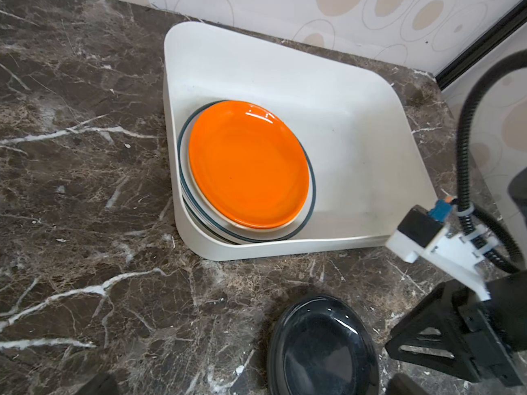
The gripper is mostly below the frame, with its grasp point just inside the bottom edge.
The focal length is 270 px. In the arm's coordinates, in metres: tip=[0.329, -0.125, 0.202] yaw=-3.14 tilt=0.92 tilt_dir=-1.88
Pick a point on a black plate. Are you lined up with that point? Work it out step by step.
Black plate: pixel (325, 374)
Going straight down, the gripper lands at: (171, 369)
Offset right in the picture ≈ 0.176 m
Offset up in the picture ≈ -0.009 m
Picture right, in the arm's axes = (cos(yaw), sin(yaw)) = (cos(-3.14), sin(-3.14)) = (-1.000, -0.002)
Picture up, in the arm's axes = (-sin(yaw), cos(yaw)) = (0.002, -1.000)
Move = offset right × picture right + offset up × picture up = 0.176 × (-1.000, -0.002) + (-0.009) × (0.002, -1.000) = (-0.176, 0.009) m
New position = tip + move = (0.329, -0.125) + (-0.176, 0.009) = (0.153, -0.116) m
Distance to move = √((-0.176)² + 0.009²) = 0.176 m
Lined up (within 0.02 m)? 0.176 ≥ 0.02, so no
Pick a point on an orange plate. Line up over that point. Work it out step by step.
Orange plate: pixel (249, 163)
Going straight down, the gripper lands at: (171, 369)
Offset right in the picture ≈ 0.060 m
Offset up in the picture ≈ 0.204 m
Picture right, in the arm's axes = (cos(yaw), sin(yaw)) = (cos(-3.14), sin(-3.14)) = (-1.000, -0.002)
Picture up, in the arm's axes = (-sin(yaw), cos(yaw)) = (0.002, -1.000)
Move = offset right × picture right + offset up × picture up = 0.060 × (-1.000, -0.002) + 0.204 × (0.002, -1.000) = (-0.060, -0.204) m
New position = tip + move = (0.329, -0.125) + (-0.060, -0.204) = (0.269, -0.329) m
Distance to move = √((-0.060)² + (-0.204)²) = 0.213 m
Already lined up (within 0.02 m)? 0.213 ≥ 0.02, so no
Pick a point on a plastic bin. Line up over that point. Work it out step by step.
Plastic bin: pixel (286, 75)
Going straight down, the gripper lands at: (171, 369)
Offset right in the picture ≈ 0.122 m
Offset up in the picture ≈ 0.372 m
Picture right, in the arm's axes = (cos(yaw), sin(yaw)) = (cos(-3.14), sin(-3.14)) = (-1.000, -0.002)
Picture up, in the arm's axes = (-sin(yaw), cos(yaw)) = (0.002, -1.000)
Move = offset right × picture right + offset up × picture up = 0.122 × (-1.000, -0.002) + 0.372 × (0.002, -1.000) = (-0.121, -0.372) m
New position = tip + move = (0.329, -0.125) + (-0.121, -0.372) = (0.208, -0.497) m
Distance to move = √((-0.121)² + (-0.372)²) = 0.391 m
Already lined up (within 0.02 m)? 0.391 ≥ 0.02, so no
